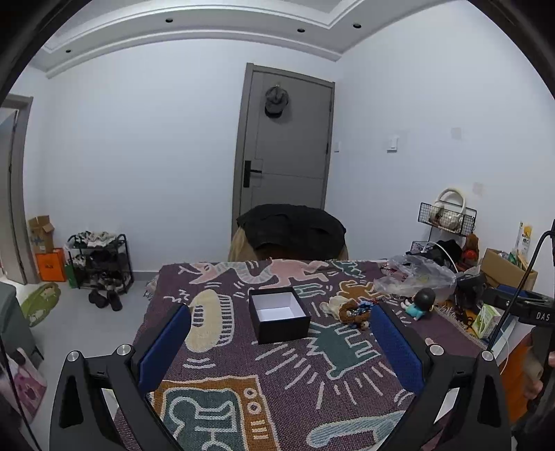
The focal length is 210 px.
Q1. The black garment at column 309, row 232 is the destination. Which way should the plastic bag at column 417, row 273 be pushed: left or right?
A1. left

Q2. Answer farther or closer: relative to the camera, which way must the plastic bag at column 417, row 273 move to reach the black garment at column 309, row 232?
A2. farther

